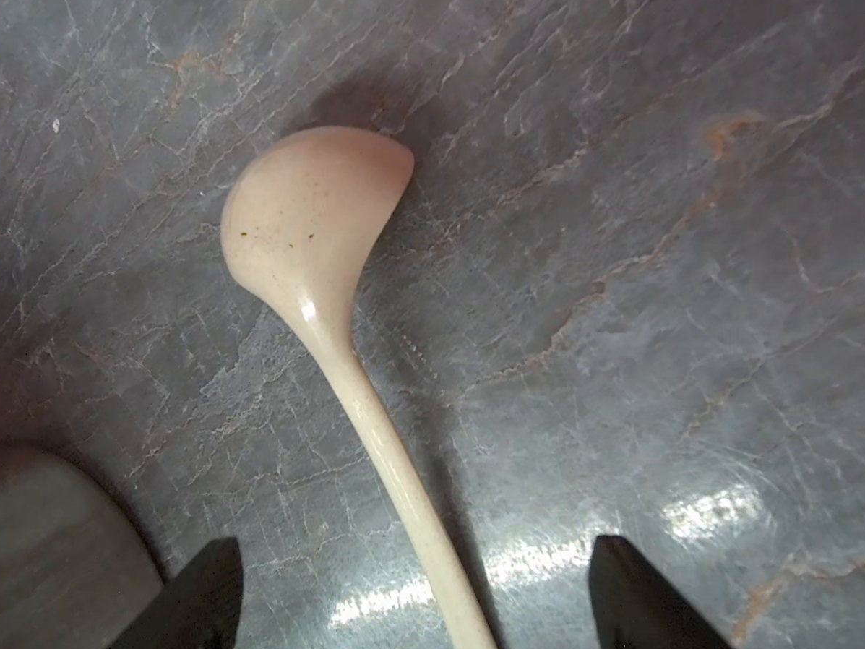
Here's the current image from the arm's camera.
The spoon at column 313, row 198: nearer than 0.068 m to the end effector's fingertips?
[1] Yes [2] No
[2] No

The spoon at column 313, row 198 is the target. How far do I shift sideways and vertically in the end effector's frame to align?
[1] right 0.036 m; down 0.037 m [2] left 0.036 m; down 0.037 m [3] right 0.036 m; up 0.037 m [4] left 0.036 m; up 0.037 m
[4] left 0.036 m; up 0.037 m

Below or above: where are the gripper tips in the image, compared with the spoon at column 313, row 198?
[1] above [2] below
[2] below

